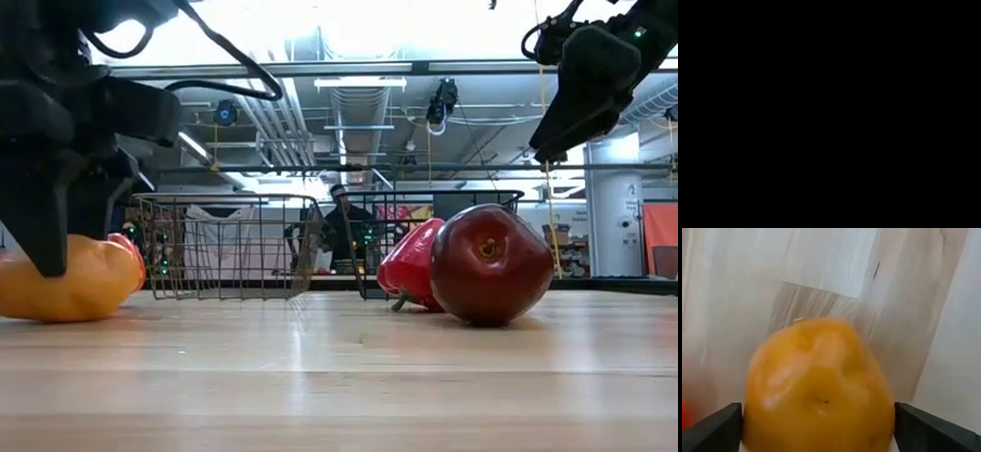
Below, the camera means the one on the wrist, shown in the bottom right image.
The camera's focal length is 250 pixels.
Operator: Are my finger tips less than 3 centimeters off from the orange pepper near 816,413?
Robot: Yes.
